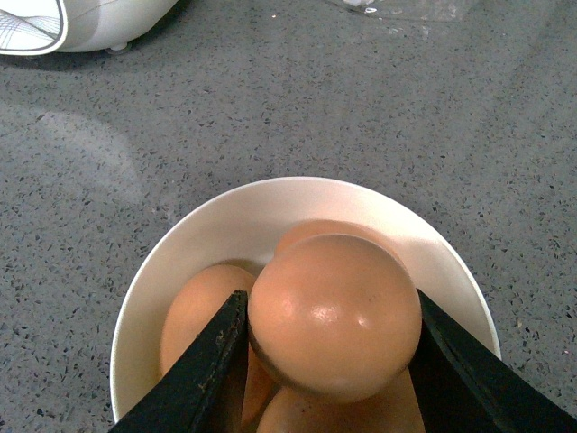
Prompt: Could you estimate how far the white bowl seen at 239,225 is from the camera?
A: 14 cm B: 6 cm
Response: A: 14 cm

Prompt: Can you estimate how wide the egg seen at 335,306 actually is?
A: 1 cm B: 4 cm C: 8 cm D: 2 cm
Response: B: 4 cm

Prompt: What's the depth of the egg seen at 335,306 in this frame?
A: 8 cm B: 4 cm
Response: A: 8 cm

